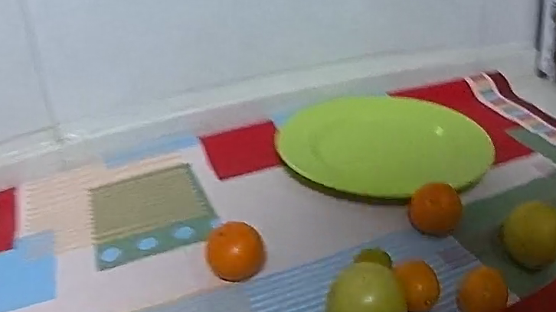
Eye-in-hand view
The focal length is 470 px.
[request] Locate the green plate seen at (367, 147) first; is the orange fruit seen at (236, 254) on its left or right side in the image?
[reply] left
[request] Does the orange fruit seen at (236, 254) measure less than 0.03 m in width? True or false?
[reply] false
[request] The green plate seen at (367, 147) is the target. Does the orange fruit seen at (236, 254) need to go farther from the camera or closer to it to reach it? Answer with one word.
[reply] farther
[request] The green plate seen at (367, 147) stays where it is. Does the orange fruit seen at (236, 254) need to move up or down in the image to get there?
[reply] up
